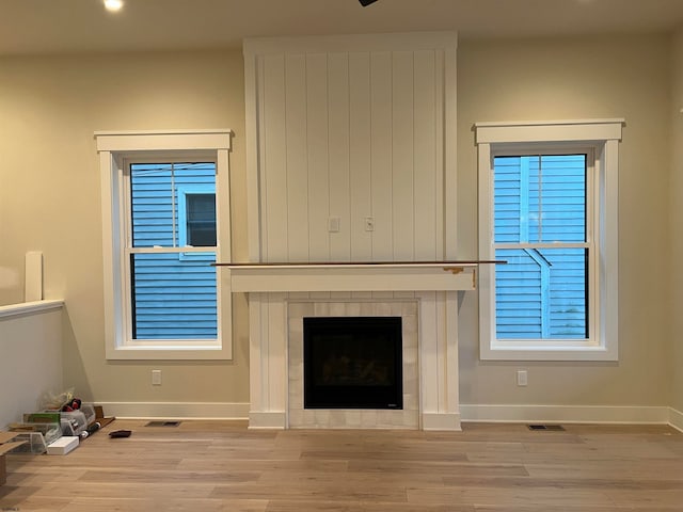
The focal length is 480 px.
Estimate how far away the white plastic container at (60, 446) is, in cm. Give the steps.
Endpoints: (47, 445), (78, 445)
Actual span: about 19.7 cm
Span in pixels = 78 - 47 = 31 px
Depth = focal length * actual span / span in pixels = 480 * 19.7 / 31 = 305.0 cm
